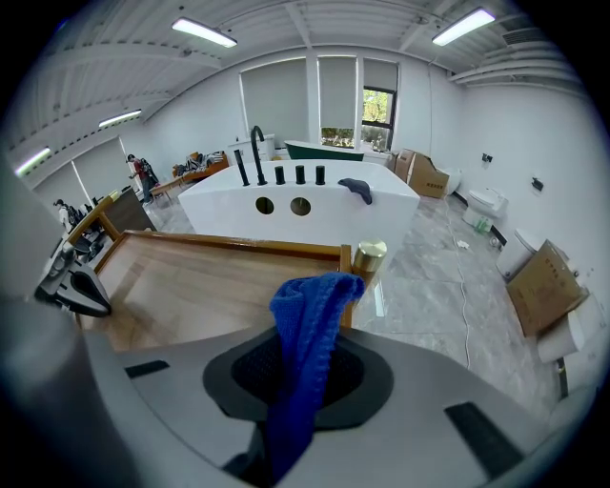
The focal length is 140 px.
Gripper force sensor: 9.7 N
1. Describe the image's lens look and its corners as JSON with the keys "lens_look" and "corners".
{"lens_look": "fisheye", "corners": "dark"}
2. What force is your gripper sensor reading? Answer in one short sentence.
My gripper force sensor reads 9.7 N.
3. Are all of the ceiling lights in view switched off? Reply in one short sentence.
No, the ceiling lights are on.
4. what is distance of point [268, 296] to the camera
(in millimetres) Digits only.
142
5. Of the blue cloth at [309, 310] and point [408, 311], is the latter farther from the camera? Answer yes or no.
yes
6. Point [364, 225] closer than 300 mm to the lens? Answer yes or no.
no
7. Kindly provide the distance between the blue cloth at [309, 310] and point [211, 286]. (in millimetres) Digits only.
138
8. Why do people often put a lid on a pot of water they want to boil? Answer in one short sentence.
A lid traps heat, so the water boils faster.
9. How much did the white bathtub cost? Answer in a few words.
Can't tell from the photo.
